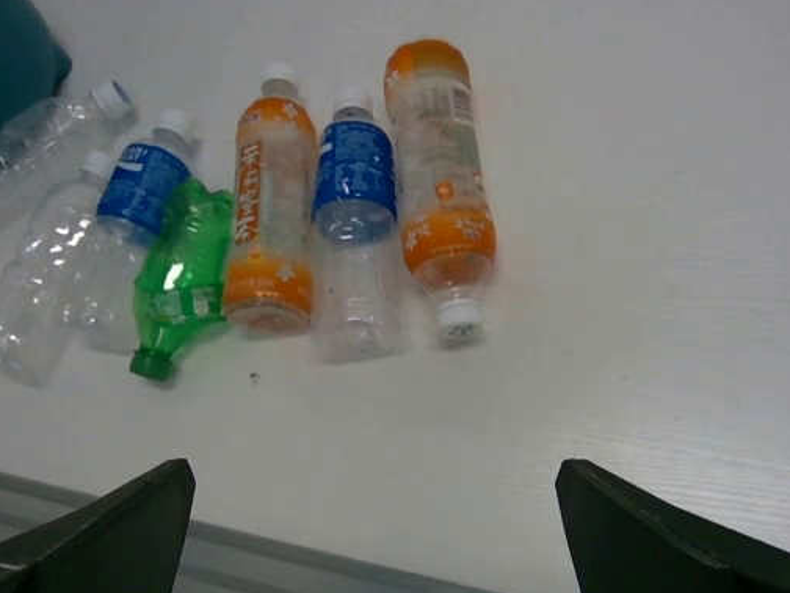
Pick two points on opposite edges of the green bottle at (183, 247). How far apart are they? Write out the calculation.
Real size ≈ 15.6 cm
Edge pixels: (172, 372), (190, 178)
Size in the image = sqrt((190 - 172)^2 + (372 - 178)^2) = 195 px
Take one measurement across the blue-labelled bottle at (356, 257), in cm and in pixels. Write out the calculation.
Real size ≈ 21.1 cm
Edge pixels: (352, 88), (359, 358)
Size in the image = sqrt((359 - 352)^2 + (358 - 88)^2) = 270 px
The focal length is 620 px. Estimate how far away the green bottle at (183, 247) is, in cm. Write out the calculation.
Distance from the camera = focal length * real size / size in the image = 620 * 15.6 / 195 = 49.6 cm
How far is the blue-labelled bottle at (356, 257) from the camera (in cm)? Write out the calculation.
Distance from the camera = focal length * real size / size in the image = 620 * 21.1 / 270 = 48.5 cm
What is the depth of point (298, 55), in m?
0.56
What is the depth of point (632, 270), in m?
0.41
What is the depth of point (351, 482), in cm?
43.1
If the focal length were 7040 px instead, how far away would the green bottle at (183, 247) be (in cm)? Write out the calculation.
Distance from the camera = focal length * real size / size in the image = 7040 * 15.6 / 195 = 563.2 cm
